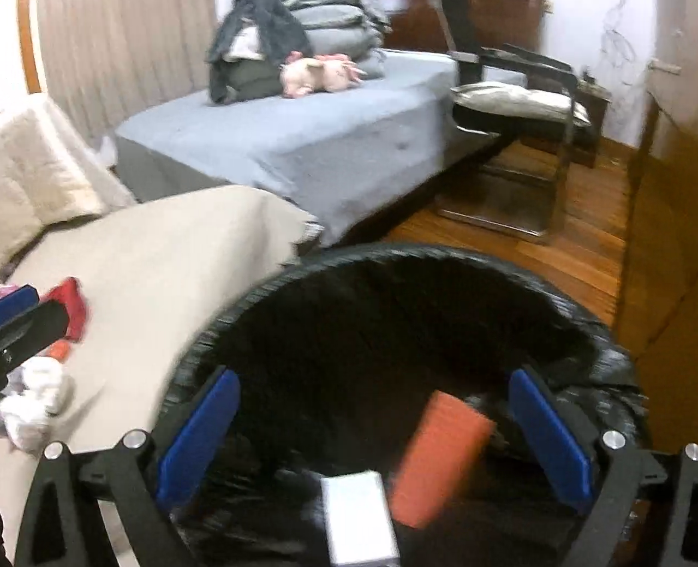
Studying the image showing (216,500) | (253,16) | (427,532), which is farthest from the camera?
(253,16)

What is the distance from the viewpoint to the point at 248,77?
125.4 cm

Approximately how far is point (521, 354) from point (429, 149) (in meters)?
1.02

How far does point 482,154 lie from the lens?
1.49 meters

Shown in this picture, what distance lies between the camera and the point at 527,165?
1500mm

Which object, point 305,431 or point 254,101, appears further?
point 254,101

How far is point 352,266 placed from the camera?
0.29 meters

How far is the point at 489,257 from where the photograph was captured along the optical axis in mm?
268

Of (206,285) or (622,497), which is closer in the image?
(622,497)

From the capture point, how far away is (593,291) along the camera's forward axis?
0.88 m

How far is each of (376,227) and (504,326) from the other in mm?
913

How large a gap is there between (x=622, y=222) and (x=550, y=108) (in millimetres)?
788

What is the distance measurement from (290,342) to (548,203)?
1.35 meters

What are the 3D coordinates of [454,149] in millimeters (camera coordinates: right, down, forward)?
(417, -540, 1223)

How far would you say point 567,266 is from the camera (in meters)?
0.98

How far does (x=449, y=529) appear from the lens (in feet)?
0.74

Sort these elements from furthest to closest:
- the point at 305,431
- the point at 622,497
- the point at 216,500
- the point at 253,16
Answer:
the point at 253,16 → the point at 305,431 → the point at 216,500 → the point at 622,497

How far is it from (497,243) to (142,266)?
1075 mm

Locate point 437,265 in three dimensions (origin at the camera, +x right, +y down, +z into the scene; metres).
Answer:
(0.077, -0.016, 0.282)

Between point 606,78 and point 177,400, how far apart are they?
2.42 metres

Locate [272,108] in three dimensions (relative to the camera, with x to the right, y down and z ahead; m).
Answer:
(-0.273, -0.598, 1.019)

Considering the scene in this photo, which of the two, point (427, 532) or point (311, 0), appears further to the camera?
point (311, 0)

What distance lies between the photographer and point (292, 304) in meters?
0.29
